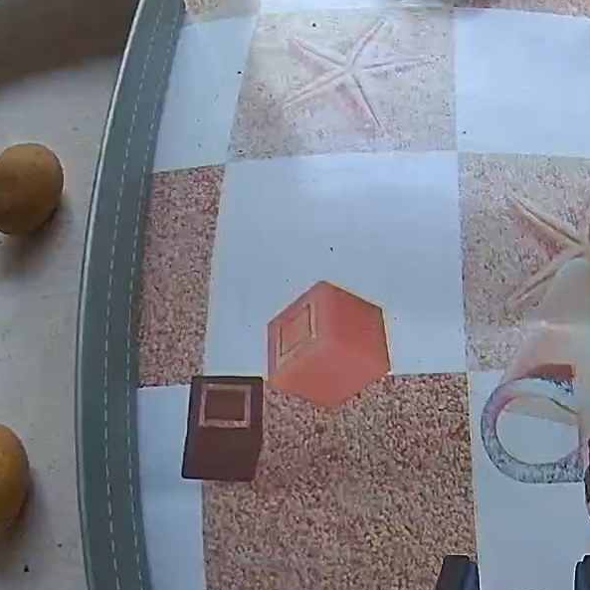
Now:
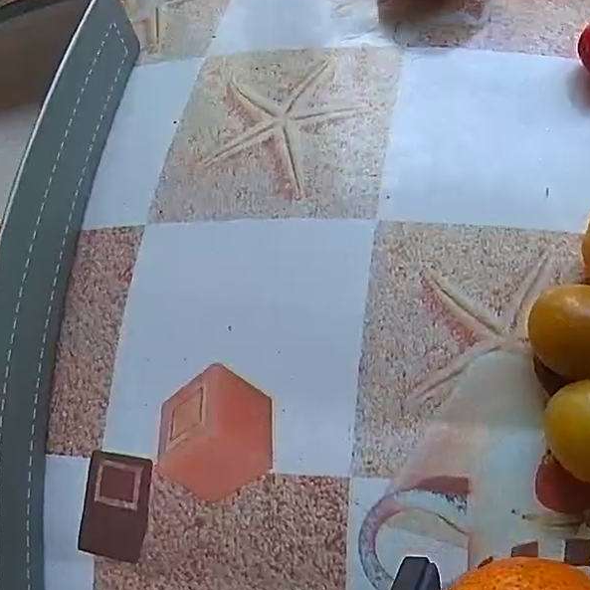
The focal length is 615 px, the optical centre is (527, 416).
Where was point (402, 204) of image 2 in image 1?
[478, 138]
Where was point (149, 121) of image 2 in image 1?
[211, 72]
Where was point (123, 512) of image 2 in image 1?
[234, 432]
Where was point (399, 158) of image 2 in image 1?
[468, 100]
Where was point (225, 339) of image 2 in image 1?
[328, 259]
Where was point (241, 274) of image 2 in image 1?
[335, 201]
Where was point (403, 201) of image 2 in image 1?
[478, 136]
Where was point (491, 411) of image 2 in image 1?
[582, 307]
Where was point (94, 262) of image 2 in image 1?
[171, 201]
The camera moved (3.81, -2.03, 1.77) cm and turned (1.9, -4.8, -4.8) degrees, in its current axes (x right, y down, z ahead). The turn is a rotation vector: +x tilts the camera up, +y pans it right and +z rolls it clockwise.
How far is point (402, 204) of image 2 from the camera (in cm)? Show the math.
Match in image 1: (478, 138)
Lens distortion: too large to triangulate
Depth: about 14.8 cm
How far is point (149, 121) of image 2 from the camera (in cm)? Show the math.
Match in image 1: (211, 72)
Lens distortion: too large to triangulate
Depth: about 14.4 cm
